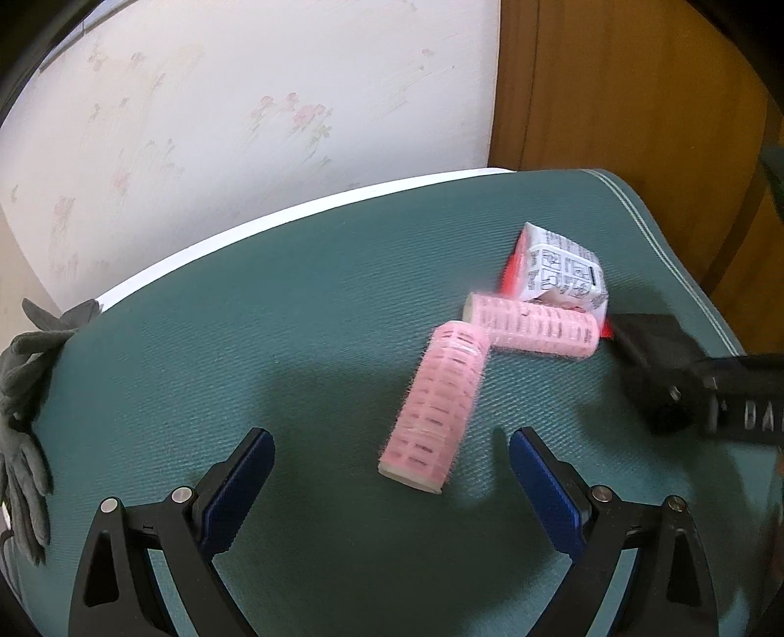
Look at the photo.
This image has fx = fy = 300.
Measure the width of the cylindrical plastic hair roller located at x=420, y=452 from the image. Give it in mm. A rough figure will do. Digits only.
Answer:
26
